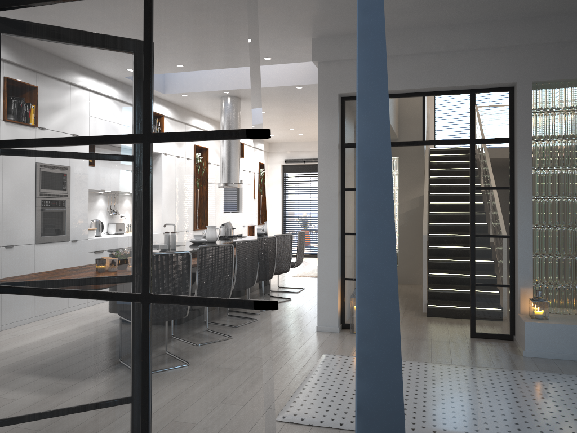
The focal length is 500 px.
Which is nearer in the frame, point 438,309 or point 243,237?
point 243,237

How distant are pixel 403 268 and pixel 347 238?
3934 millimetres

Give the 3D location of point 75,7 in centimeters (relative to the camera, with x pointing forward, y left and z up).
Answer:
(169, 72, 66)

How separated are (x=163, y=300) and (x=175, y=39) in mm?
828

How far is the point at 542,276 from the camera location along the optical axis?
16.9ft

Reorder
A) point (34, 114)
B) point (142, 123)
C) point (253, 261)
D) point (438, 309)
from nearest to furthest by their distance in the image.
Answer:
point (253, 261) → point (142, 123) → point (34, 114) → point (438, 309)

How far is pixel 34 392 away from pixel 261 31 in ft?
15.1

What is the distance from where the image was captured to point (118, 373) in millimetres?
1626

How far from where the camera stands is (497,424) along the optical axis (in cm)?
317

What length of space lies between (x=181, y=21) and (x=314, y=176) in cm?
1304

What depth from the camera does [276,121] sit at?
438 inches

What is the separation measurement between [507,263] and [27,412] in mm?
4848

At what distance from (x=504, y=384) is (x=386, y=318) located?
2.97 m

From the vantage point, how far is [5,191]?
1762 mm

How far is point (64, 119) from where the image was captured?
5.57 ft

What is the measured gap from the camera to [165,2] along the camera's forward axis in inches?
62.8

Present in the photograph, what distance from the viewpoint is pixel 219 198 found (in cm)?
153

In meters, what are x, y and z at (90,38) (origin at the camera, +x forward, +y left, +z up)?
(1.67, 0.66, 0.55)

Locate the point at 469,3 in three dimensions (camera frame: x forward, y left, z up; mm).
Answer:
(4750, -1723, 1898)

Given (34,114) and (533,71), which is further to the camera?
(533,71)

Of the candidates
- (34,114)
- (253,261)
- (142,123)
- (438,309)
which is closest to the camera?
(253,261)

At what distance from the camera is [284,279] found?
387 inches
